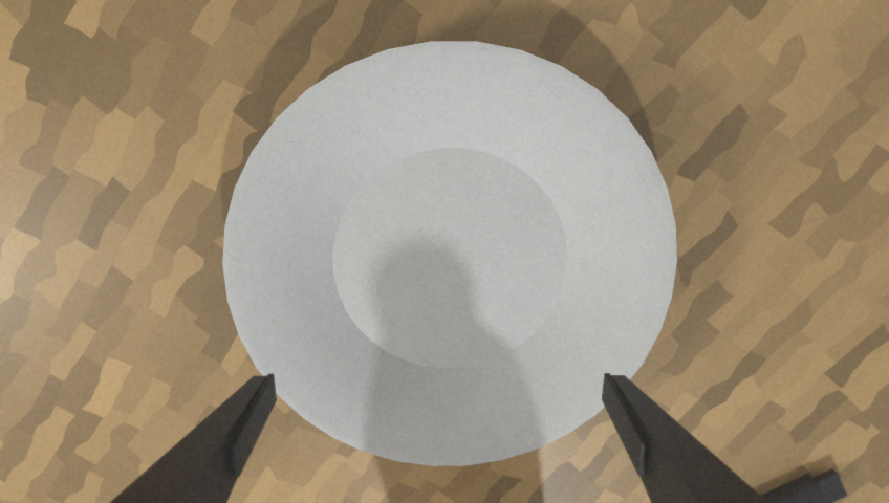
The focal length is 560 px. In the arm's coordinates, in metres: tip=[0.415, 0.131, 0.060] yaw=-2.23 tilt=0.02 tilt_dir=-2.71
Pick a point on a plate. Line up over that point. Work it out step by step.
Plate: pixel (449, 253)
Going straight down, the gripper lands at: (434, 253)
Error right in the image ≈ 0.005 m
Error up in the image ≈ 0.000 m
Image right, in the arm's axes = (cos(yaw), sin(yaw)) = (cos(-2.23), sin(-2.23)) = (-0.612, -0.790)
Image up, in the arm's axes = (-sin(yaw), cos(yaw)) = (0.790, -0.612)
Move = error right · image right + error up · image up = 0.005 · (-0.612, -0.790) + 0.000 · (0.790, -0.612) = (-0.003, -0.004) m
Goal = tip + move = (0.415, 0.131) + (-0.003, -0.004) = (0.412, 0.127) m
Length of the move = √((-0.003)² + (-0.004)²) = 0.005 m
Lined up to begin with (within 0.02 m)? 0.005 < 0.02, so yes
